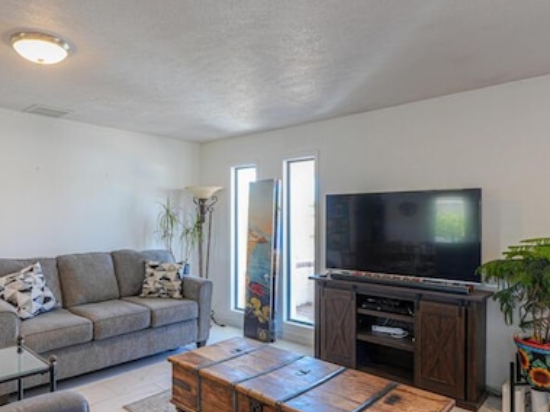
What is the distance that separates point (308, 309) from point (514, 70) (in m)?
2.88

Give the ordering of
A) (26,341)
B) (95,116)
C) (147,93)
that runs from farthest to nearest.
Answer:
(95,116) → (147,93) → (26,341)

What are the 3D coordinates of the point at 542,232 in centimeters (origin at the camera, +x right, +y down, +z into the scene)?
(189, 20, 331)

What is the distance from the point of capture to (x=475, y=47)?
270 cm

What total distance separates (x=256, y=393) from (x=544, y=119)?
111 inches

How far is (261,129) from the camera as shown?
478cm

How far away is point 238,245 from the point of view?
5.29m

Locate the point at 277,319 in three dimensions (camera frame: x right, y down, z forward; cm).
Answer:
(1, 128, 462)

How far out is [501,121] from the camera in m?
3.48

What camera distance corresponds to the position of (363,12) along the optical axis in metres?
2.18

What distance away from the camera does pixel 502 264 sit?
3.04m

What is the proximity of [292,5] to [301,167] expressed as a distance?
273cm

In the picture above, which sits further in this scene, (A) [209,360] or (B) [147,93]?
(B) [147,93]

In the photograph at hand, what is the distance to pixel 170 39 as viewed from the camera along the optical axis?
2.34 m

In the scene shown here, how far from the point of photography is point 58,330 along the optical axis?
2.94 meters

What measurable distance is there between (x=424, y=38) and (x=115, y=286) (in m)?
3.40

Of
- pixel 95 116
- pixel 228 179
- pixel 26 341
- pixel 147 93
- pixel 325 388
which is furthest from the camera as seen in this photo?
pixel 228 179

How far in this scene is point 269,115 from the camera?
162 inches

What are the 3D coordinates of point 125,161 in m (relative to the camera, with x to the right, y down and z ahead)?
(-1.78, -0.52, 4.65)

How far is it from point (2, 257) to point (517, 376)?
4.31 meters

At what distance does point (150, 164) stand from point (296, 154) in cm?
179

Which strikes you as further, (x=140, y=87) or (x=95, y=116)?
(x=95, y=116)

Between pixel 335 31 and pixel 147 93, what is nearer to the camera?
pixel 335 31
